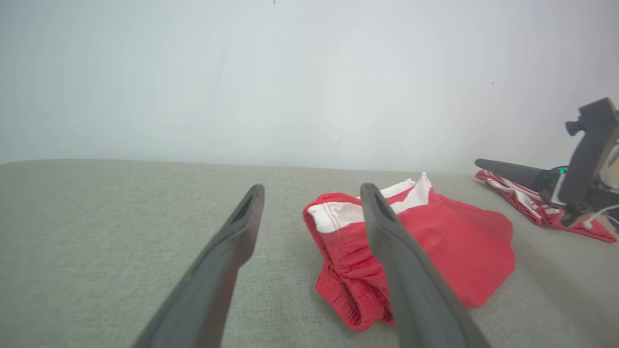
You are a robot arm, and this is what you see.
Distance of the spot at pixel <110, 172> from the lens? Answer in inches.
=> About 11.9 inches
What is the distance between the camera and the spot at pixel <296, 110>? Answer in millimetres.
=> About 513 millimetres
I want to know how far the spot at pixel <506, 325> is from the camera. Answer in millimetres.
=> About 214 millimetres
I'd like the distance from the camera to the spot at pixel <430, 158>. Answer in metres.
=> About 0.678 metres
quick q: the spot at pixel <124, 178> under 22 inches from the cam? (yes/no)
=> Yes
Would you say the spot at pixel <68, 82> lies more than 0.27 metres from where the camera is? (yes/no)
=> Yes
